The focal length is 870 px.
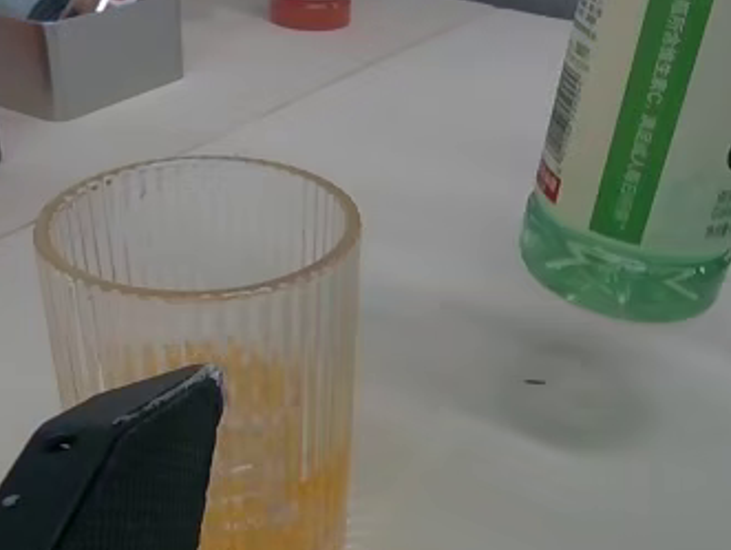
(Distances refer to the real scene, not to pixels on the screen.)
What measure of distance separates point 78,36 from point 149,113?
2.12 inches

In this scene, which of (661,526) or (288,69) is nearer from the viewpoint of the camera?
(661,526)

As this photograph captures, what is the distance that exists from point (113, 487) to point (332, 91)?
19.70 inches

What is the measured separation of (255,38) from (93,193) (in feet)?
1.535

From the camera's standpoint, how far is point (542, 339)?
322mm

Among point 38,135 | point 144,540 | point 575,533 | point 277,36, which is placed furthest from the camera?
point 277,36

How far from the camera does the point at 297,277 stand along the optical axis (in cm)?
17.4

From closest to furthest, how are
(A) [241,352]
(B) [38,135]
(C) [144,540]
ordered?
(C) [144,540]
(A) [241,352]
(B) [38,135]

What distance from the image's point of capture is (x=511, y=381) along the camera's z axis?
11.77 inches

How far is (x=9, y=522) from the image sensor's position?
68 millimetres

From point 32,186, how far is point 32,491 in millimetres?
374

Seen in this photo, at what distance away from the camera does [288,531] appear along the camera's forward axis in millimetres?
207

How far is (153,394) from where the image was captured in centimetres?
9.1

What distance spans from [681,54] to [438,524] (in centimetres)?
14.0

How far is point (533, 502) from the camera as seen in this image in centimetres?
24.8

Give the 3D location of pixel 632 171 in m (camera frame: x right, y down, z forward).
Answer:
(0.071, -0.028, 0.227)

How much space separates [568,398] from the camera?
29.1cm

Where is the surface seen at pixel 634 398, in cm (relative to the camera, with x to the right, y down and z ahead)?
(9.3, 4.2, 29.2)

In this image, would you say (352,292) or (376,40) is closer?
(352,292)

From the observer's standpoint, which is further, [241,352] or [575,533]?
[575,533]

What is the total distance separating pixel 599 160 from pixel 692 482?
103mm

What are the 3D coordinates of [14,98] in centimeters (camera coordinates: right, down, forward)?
(-19.0, -9.6, 49.1)

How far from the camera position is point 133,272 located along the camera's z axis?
0.697 ft
